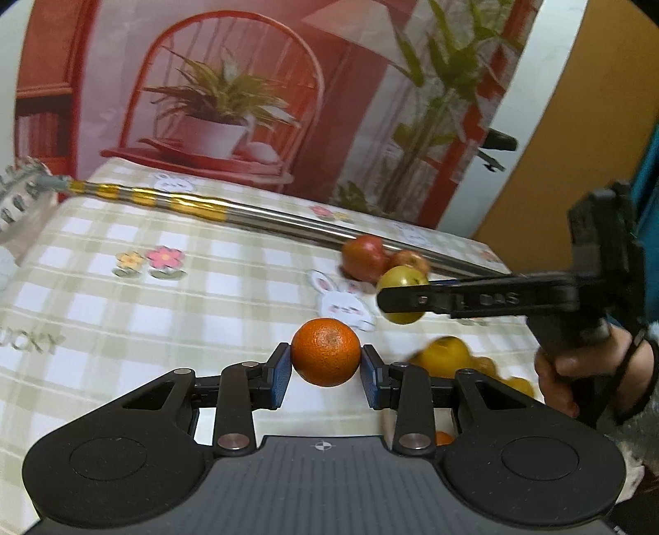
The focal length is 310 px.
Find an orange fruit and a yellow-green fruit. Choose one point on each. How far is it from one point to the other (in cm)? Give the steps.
Orange fruit: at (325, 350), depth ~ 12.8 cm
Yellow-green fruit: at (447, 355), depth ~ 24.9 cm
Difference in the image plane ~ 11.6 cm
Depth difference = 24.9 - 12.8 = 12.1 cm
Distance = sqrt(difference in the image plane**2 + depth difference**2) = sqrt(11.6**2 + 12.1**2) = 16.8 cm
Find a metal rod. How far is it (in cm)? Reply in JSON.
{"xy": [211, 208], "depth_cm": 37.1}
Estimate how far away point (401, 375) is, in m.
0.10
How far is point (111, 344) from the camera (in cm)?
19.7
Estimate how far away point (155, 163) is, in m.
0.58
